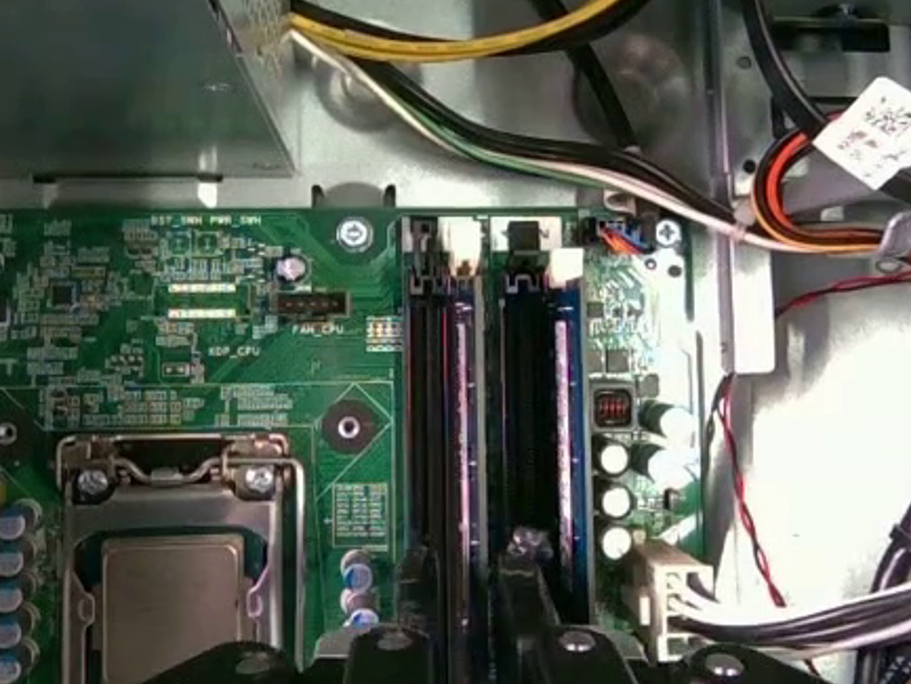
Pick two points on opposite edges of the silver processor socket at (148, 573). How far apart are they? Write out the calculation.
True size ≈ 5.1 cm
Opposite edges: (62, 576), (302, 570)
Apparent size = √((302 − 62)² + (576 − 570)²) = 240 px
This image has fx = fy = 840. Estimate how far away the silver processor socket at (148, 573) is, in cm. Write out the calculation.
Depth = focal length × true size ÷ apparent size = 840 × 5.1 ÷ 240 = 17.9 cm
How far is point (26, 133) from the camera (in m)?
0.151
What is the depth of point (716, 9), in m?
0.206
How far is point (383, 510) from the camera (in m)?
0.185
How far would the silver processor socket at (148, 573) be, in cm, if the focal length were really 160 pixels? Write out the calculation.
Depth = focal length × true size ÷ apparent size = 160 × 5.1 ÷ 240 = 3.4 cm
